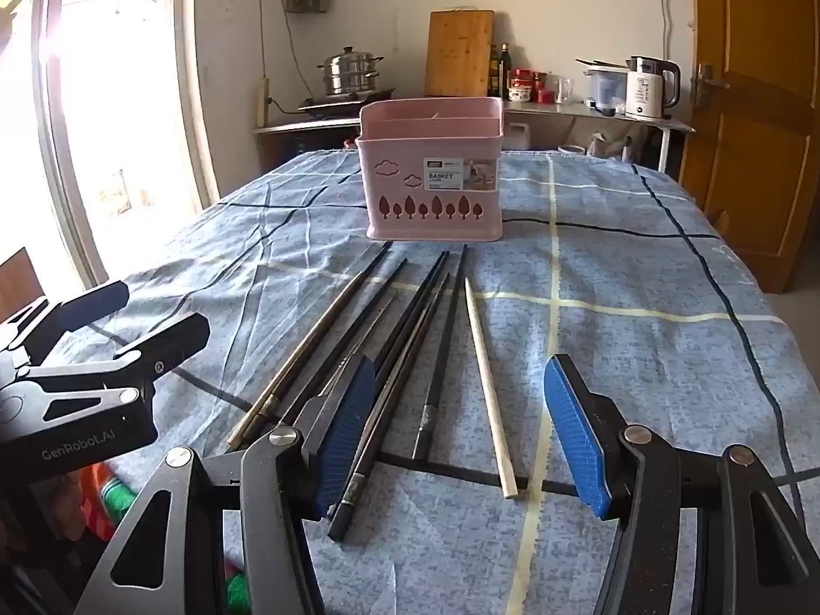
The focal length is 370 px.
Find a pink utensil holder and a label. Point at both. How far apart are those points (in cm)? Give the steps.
Pink utensil holder: pixel (430, 153), depth ≈ 34.7 cm
Label: pixel (467, 175), depth ≈ 35.8 cm
Offset in the image plane ≈ 4.1 cm
Depth offset = 35.8 - 34.7 = 1.1 cm
Total distance = √(offset in the image plane² + depth offset²) = √(4.1² + 1.1²) = 4.2 cm
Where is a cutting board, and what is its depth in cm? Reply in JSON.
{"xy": [460, 36], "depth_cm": 148.1}
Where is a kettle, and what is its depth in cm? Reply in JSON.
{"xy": [648, 74], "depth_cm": 104.9}
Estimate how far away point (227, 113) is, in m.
1.282
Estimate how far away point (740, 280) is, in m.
0.294
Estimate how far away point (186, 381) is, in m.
0.212
